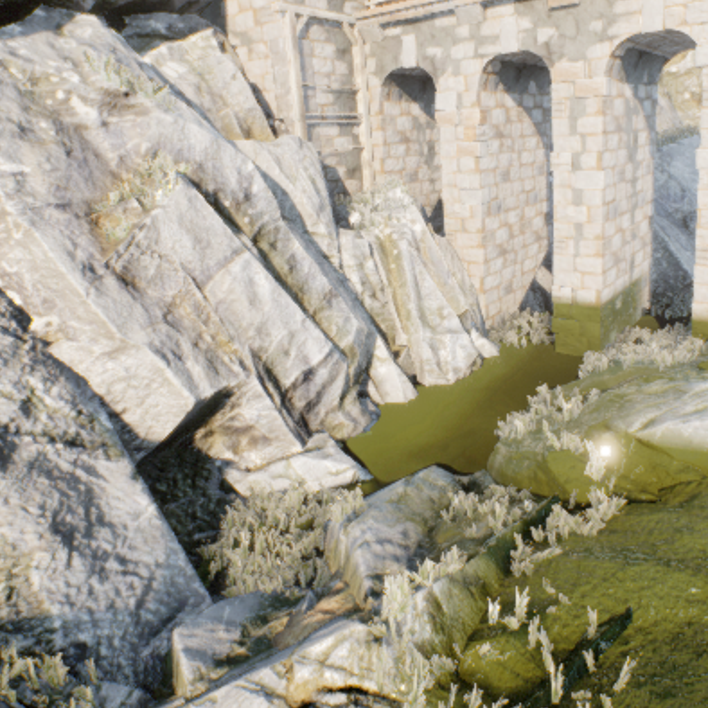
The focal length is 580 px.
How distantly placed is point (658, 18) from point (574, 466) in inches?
328

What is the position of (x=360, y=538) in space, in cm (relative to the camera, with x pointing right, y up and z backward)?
(14, -214, -736)

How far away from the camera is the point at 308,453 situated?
32.7ft

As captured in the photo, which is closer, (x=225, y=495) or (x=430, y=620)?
(x=430, y=620)

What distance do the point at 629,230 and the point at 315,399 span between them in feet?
27.8

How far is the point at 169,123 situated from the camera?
9.70 m

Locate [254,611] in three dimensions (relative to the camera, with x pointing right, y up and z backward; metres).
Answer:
(-1.07, -2.90, -7.42)

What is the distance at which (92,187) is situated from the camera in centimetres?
905

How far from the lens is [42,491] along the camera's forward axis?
7.43 meters

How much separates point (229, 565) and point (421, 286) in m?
7.03

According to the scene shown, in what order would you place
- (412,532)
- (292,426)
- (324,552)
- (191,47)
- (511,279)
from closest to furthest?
(412,532) < (324,552) < (292,426) < (191,47) < (511,279)

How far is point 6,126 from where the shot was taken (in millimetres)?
8502

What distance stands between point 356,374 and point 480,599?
5864mm

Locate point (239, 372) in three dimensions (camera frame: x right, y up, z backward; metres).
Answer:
(-1.73, -0.22, -9.59)

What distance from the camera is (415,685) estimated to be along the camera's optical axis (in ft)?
17.3

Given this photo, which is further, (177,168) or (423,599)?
(177,168)

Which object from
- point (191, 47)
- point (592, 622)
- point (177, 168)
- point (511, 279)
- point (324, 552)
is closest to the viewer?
point (592, 622)

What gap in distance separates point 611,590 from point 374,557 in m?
2.59

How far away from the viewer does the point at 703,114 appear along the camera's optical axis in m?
9.35

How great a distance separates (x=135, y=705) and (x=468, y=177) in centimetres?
1127

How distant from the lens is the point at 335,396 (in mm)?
10746

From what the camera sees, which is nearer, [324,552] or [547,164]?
[324,552]

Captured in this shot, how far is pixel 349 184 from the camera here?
1493 centimetres
